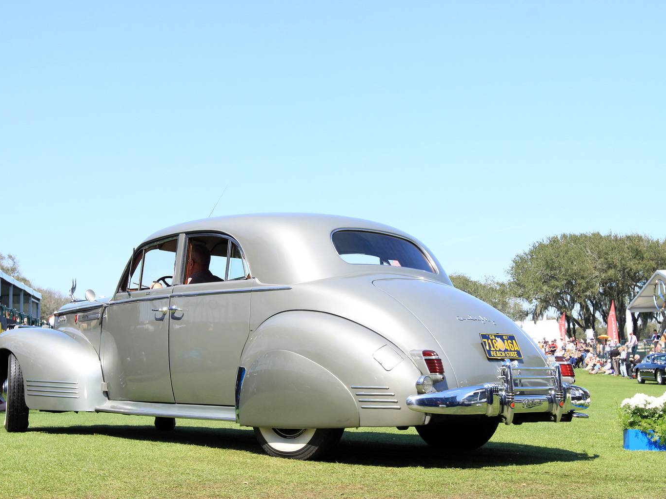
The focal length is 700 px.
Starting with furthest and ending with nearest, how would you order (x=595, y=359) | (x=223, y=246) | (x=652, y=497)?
1. (x=595, y=359)
2. (x=223, y=246)
3. (x=652, y=497)

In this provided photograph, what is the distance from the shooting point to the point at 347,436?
7468 mm

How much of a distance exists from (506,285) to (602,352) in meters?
17.5

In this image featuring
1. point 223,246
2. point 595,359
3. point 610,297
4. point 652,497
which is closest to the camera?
point 652,497

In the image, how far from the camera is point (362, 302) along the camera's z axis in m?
5.21

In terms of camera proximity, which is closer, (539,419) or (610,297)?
(539,419)

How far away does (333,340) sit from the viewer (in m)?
5.08

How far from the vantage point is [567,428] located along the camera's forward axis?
8918mm

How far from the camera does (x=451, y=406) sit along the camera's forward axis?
4.68m

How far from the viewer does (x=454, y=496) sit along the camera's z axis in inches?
157

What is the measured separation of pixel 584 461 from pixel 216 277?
3.50 m

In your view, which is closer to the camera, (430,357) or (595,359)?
(430,357)

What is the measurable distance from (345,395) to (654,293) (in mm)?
39075

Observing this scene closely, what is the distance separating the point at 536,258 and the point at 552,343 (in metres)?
15.6

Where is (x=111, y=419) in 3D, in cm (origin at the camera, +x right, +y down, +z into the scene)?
(-304, 234, 961)

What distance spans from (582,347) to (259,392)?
153 feet

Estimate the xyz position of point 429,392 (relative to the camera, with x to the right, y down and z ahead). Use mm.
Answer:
(650, 969, 4764)

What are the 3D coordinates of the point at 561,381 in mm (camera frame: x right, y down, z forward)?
(1790, 1035, 5538)

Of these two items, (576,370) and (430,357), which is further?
(576,370)

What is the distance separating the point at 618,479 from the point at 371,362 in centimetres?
180

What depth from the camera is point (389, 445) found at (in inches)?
261

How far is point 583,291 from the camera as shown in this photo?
190ft

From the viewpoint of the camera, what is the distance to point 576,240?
59109mm
